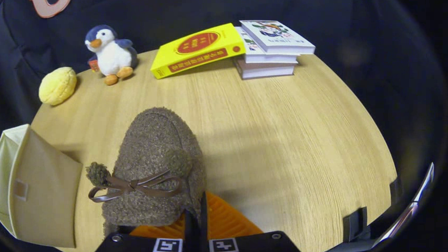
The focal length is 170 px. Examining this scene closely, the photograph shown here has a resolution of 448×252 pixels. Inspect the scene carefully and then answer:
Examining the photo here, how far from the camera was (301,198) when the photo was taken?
0.251 m

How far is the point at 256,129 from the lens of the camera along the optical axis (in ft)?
1.104

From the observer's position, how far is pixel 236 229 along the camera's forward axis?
0.087 meters

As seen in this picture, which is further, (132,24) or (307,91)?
(132,24)

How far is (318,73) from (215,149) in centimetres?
39.8

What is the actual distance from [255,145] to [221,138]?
6.8 centimetres

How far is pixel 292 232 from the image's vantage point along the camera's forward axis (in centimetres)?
21.4

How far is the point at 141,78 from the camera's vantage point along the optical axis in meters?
0.451

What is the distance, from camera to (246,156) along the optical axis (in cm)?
30.3

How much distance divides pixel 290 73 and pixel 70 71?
2.409 feet

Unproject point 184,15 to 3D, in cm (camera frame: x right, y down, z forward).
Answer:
(-13.0, -47.4, 50.8)

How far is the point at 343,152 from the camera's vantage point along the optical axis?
0.296 meters

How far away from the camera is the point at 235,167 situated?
0.291m

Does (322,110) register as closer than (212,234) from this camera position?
No

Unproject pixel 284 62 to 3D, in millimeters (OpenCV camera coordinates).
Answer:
(162, -184, 400)

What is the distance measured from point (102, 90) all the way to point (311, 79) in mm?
625

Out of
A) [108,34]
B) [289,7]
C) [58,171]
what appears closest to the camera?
[58,171]
